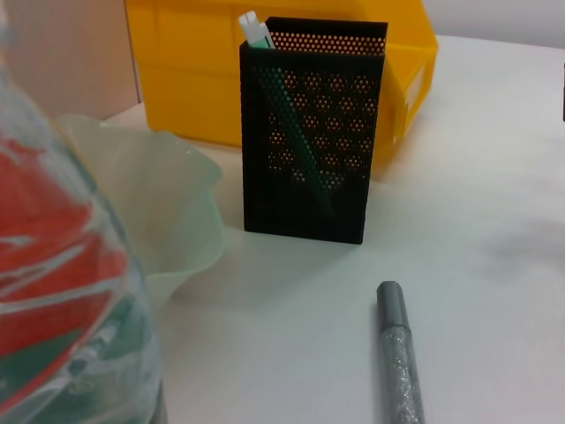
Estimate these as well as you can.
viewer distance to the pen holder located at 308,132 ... 28 cm
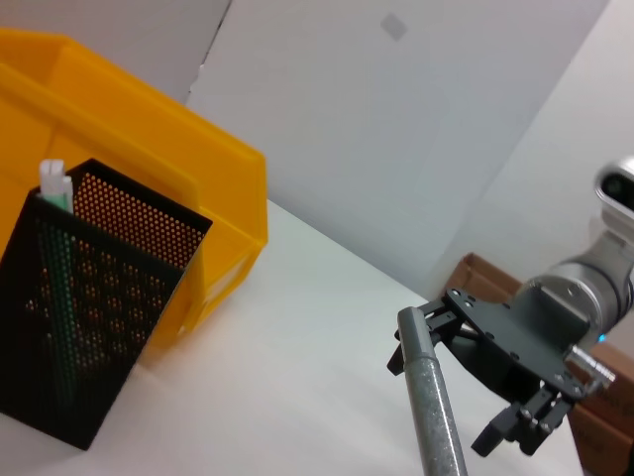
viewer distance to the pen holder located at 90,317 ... 27 cm
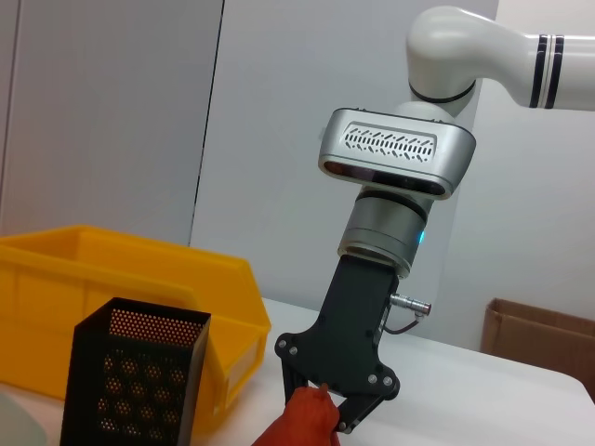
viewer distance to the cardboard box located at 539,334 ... 239 cm
